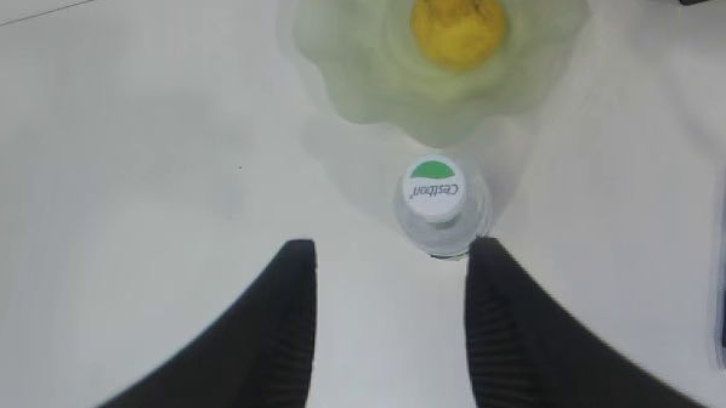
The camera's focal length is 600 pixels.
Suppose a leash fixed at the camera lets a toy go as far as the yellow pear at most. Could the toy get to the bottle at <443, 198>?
yes

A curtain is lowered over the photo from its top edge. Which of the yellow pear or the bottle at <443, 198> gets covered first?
the yellow pear

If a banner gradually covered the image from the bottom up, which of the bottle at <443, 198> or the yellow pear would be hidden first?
the bottle

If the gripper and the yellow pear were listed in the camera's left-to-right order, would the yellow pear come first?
no

